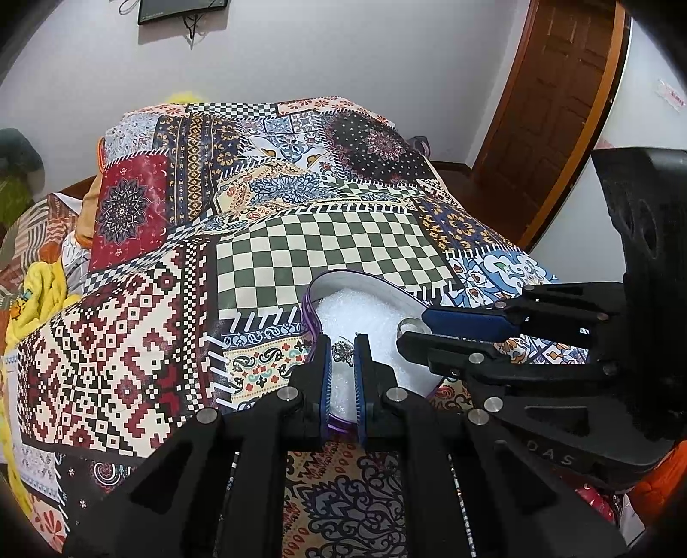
Q1. Camera distance of the patchwork bedspread at <326, 240>?
[a] 131 mm [b] 222 mm [c] 77 mm
A1. [b] 222 mm

Q2. Need depth of the heart-shaped purple tin at <309, 296> from the camera.
[a] 149 mm [b] 77 mm
A2. [a] 149 mm

Q3. Which is nearer in depth, point <347, 92> or point <385, 313>?
[a] point <385, 313> [b] point <347, 92>
A3. [a] point <385, 313>

Q4. Which is nearer to us in this shot, point <382, 87> or point <212, 146>?
[a] point <382, 87> [b] point <212, 146>
A4. [b] point <212, 146>

Q5. Estimate the camera's range to point <304, 157>.
[a] 268 mm [b] 485 mm
A5. [b] 485 mm

Q6. The patchwork bedspread at <326, 240> to the heart-shaped purple tin at <309, 296>, how far?
[a] 84 mm [b] 36 mm [c] 130 mm [d] 55 mm
A6. [a] 84 mm

